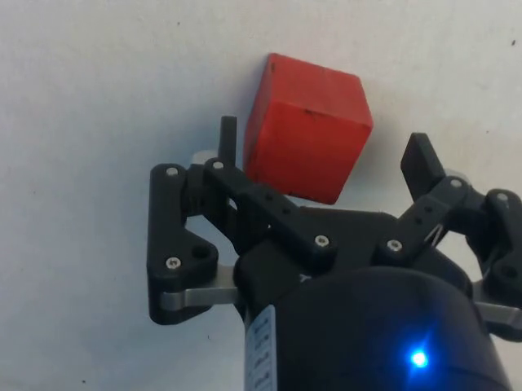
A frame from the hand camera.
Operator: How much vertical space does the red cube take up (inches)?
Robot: 2.0
